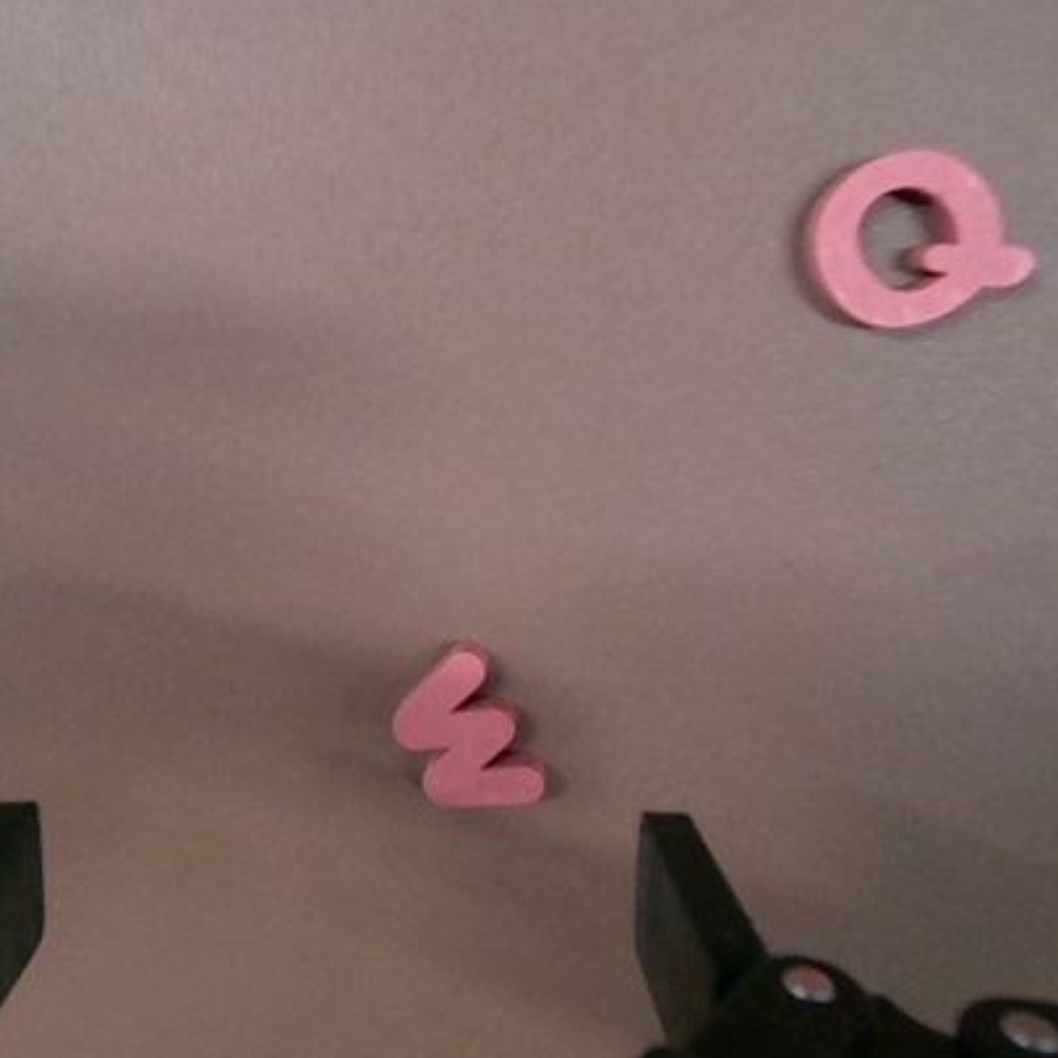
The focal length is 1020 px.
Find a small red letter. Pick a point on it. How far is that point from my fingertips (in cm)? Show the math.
Where the fingertips would meet: pixel (341, 861), depth ~ 16.4 cm
Small red letter: pixel (466, 735), depth ~ 21.0 cm
Ahead = object depth - fingertip depth = 21.0 - 16.4 = 4.6 cm
Right of the fingertips ~ 2.3 cm
Down from the fingertips ~ -0.9 cm
Distance = sqrt(ahead**2 + right**2 + down**2) = sqrt(4.6**2 + 2.3**2 + (-0.9)**2) = 5.2 cm
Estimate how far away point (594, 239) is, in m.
0.199
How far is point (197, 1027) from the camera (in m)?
0.238
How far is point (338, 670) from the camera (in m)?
0.220
